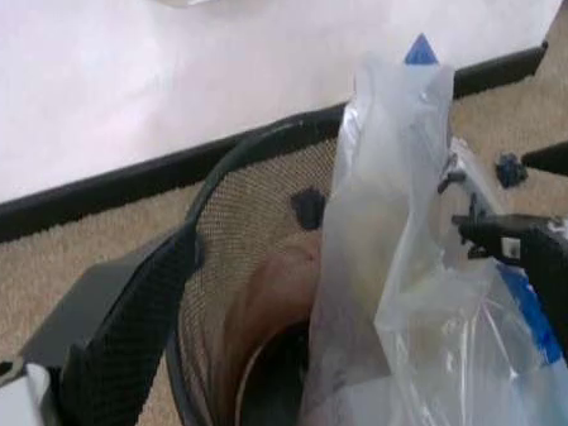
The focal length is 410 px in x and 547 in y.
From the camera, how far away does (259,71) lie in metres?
0.543

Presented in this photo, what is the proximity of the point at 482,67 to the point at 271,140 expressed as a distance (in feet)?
1.764

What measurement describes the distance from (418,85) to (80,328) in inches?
10.26

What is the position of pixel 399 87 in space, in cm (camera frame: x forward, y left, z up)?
(29.1, -8.3, 6.8)

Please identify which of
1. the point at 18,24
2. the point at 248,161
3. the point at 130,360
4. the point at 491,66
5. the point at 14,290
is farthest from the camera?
the point at 491,66

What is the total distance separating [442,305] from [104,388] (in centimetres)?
17.5

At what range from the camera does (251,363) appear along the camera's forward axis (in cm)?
49.0

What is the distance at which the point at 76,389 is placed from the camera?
2.94 inches

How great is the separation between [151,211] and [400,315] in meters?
0.456

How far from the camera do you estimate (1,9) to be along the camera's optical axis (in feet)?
1.310

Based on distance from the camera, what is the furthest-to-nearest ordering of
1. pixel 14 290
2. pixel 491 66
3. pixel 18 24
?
pixel 491 66 > pixel 14 290 > pixel 18 24

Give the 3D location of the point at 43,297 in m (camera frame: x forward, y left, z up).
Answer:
(0.533, 0.296, -0.079)

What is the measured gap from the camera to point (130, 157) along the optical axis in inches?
22.00

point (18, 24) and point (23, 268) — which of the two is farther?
point (23, 268)

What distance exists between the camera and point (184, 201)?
60.4 centimetres

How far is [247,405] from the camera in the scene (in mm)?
476

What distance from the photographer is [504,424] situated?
0.680 feet

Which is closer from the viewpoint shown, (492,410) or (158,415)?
(492,410)

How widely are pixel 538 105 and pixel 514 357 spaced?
0.657 metres

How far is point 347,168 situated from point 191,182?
1.150 feet

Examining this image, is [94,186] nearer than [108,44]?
No

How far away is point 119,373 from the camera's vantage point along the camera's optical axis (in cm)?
8.6

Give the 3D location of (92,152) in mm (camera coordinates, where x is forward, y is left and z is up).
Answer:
(532, 234, 56)
